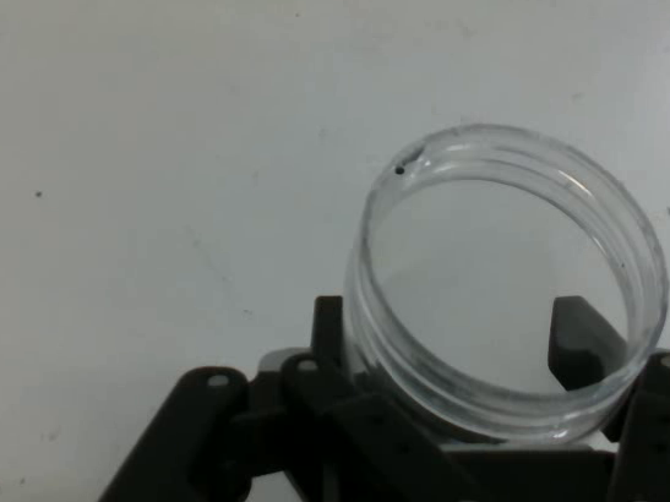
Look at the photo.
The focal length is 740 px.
(1) the point at 252,316 vs the point at 279,71, which is further away
Answer in a sentence.
Solution: The point at 279,71 is further away.
(2) Roughly how far is the point at 446,112 from the point at 279,71 in the actual scene? Answer in a sentence.
Solution: They're about 10.5 cm apart.
(3) How far is the point at 161,94 from me, looking through this camera? Tell me briefly.
Solution: 44.0 cm from the camera.
(4) closest to cam between the point at 7,134 and the point at 157,22? Answer in a sentence.
Solution: It's the point at 7,134.
(5) How far would I have to move to get from the point at 548,11 to the point at 157,22 in a straight line? Tell me briefly.
Solution: roughly 26.2 cm
(6) What's the depth of the point at 548,11 in this frame? Tell me briefly.
Solution: 51.0 cm or so.
